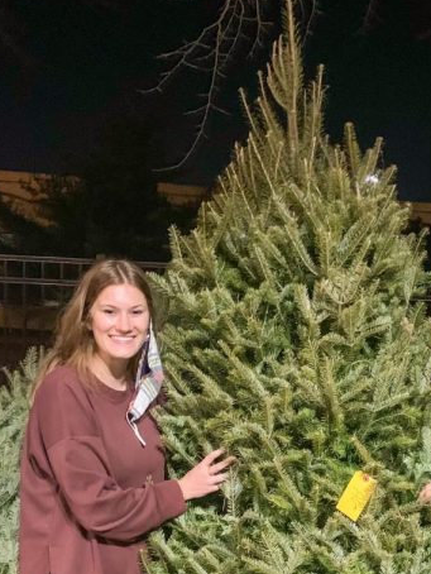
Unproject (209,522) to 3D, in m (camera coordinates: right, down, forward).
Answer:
(-0.02, 0.72, 2.66)

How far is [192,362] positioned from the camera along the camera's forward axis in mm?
2849

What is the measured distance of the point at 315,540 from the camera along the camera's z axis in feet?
8.05

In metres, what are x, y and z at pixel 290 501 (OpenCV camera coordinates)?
(0.21, 0.61, 2.48)

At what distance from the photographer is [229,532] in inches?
101

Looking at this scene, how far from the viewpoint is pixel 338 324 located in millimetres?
2578

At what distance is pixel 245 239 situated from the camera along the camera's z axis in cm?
283

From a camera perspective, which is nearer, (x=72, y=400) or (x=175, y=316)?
(x=72, y=400)

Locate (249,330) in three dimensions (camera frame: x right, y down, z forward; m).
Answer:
(0.10, 0.13, 2.64)

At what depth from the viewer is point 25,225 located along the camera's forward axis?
1004 inches

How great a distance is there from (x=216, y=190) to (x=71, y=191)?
22670 mm

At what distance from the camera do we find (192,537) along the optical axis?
8.72 ft

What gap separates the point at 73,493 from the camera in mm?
2454

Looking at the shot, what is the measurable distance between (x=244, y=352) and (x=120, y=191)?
72.4 feet

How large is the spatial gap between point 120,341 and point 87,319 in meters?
0.13

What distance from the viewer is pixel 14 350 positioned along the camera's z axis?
1501 cm

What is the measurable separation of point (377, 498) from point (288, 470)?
27 cm

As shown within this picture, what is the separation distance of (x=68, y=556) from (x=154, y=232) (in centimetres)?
2175

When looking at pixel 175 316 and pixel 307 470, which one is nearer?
pixel 307 470

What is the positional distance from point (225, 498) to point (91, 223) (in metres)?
21.7
